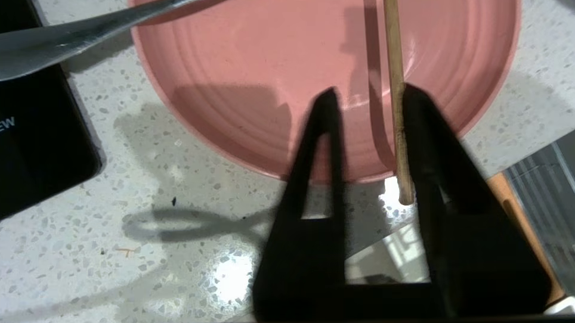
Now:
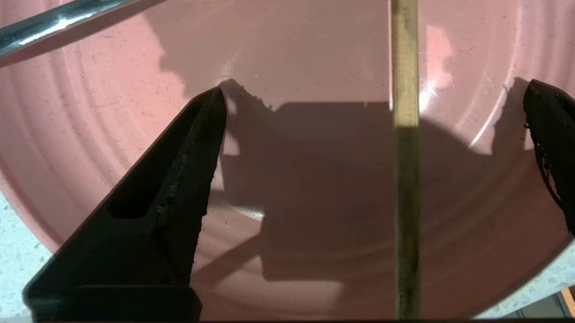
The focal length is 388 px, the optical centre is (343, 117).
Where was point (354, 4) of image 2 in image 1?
out of view
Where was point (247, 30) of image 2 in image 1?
[291, 13]
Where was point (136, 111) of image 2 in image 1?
[222, 59]
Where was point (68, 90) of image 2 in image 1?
[181, 44]
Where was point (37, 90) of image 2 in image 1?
[166, 42]
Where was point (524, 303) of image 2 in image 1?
hidden
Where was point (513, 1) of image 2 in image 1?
out of view
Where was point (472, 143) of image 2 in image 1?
[429, 76]
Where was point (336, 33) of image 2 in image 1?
[345, 15]
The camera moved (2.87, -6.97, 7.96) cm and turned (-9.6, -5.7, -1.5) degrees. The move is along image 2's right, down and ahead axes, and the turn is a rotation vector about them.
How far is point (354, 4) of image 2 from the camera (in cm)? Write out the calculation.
Same point in image 1: out of view, so can't triangulate
Depth by eye ~ 14.1 cm
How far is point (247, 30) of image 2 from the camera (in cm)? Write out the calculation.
Same point in image 1: (291, 13)
Lens distortion: small
Corrected for the turn = (291, 13) rotated by (9.6, 5.7, 1.5) degrees = (332, -60)
Disparity in y = -60 - 30 = -90 px
Pixels from centre = -60 - 117 = -177 px
Depth = (focal length * move down - pixels from centre * move ahead) / disparity = (388 * (-6.97) - (-177) * 7.96) / (-90) = (-2704.36 - (-1408.92)) / (-90) = -1295.44 / (-90) = 14.4 cm
